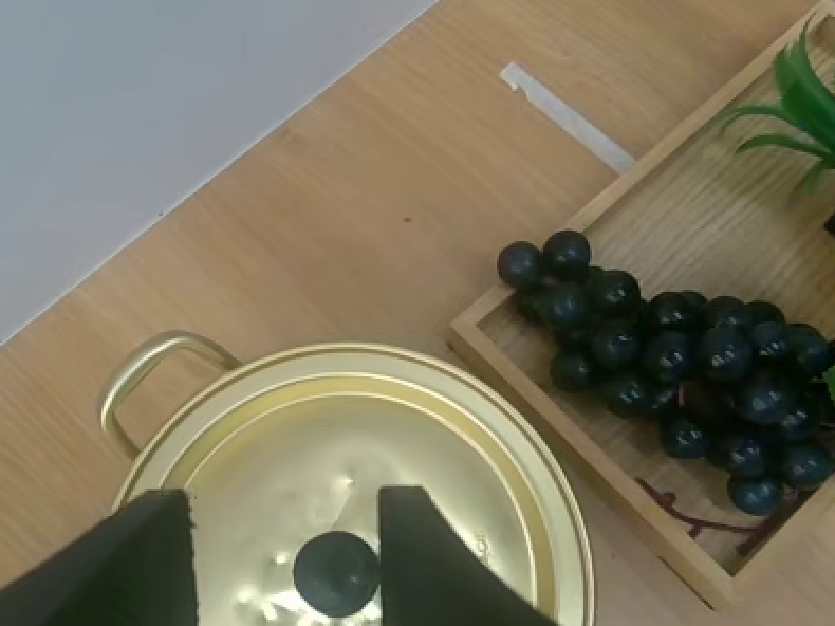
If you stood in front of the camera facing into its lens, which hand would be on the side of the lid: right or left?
right
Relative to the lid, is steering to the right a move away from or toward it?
away from
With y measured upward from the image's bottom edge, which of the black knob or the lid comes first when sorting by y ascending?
the black knob
